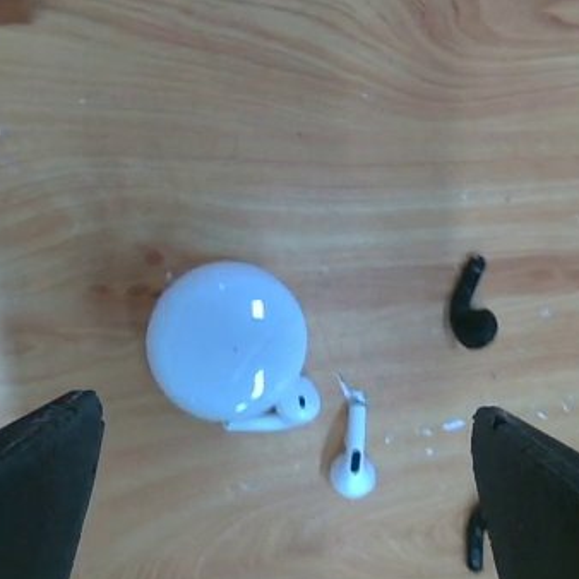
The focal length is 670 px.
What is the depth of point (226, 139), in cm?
20.7
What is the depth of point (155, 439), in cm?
21.9
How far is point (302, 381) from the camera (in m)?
0.223
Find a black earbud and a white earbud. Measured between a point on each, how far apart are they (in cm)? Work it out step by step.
Black earbud: pixel (473, 326), depth ≈ 23.1 cm
White earbud: pixel (298, 405), depth ≈ 21.9 cm
Difference in the image plane ≈ 6.6 cm
Depth difference = 23.1 - 21.9 = 1.2 cm
Total distance = sqrt(difference in the image plane^2 + depth difference^2) = sqrt(6.6^2 + 1.2^2) = 6.7 cm
